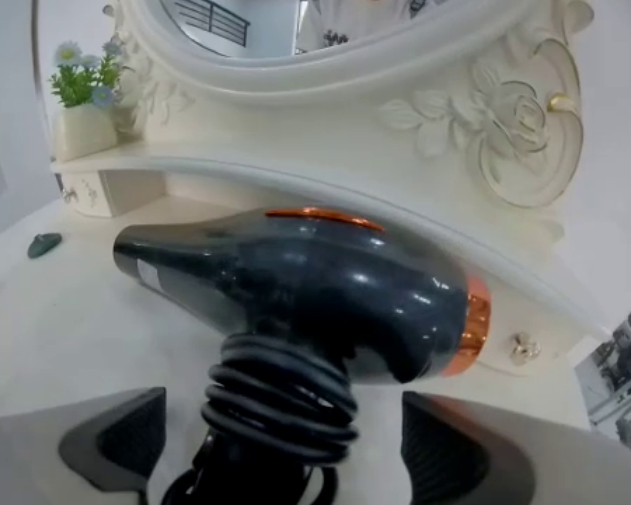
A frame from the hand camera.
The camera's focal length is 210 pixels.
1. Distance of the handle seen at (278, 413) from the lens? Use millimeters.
63 mm
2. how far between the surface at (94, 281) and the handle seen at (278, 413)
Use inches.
8.1 in
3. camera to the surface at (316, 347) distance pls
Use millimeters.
85 mm
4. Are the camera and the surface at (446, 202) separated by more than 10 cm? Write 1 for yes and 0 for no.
1
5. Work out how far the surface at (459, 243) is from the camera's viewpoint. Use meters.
0.110 m
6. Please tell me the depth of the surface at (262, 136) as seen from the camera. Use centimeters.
23.6 cm
